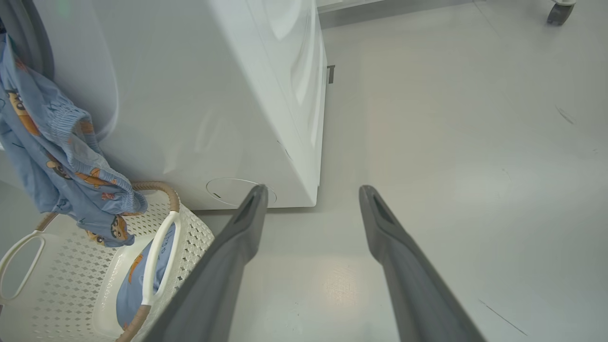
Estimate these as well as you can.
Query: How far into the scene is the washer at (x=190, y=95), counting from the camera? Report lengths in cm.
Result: 21.2 centimeters
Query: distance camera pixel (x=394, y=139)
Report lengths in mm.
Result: 470 millimeters
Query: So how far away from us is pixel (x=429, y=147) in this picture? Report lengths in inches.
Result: 17.3 inches
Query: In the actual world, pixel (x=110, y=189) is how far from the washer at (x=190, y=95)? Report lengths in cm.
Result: 19.5 centimeters
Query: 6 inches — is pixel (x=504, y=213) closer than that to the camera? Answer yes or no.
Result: no
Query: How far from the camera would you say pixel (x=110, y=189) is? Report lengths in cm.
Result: 30.1 centimeters
